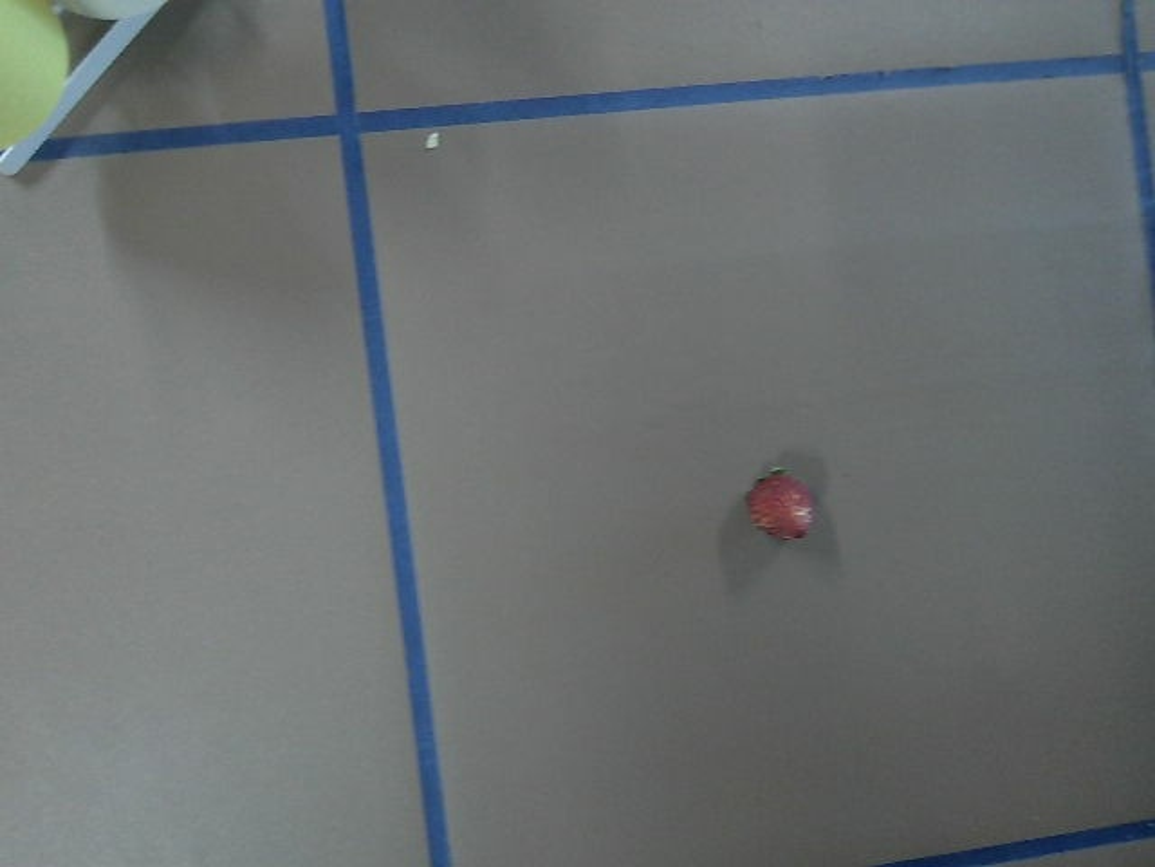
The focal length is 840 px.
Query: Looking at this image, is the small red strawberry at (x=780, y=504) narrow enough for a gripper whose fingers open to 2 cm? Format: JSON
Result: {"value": false}
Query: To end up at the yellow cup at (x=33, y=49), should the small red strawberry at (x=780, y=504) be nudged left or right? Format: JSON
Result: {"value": "left"}
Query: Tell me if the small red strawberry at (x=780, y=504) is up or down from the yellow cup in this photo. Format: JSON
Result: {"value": "down"}
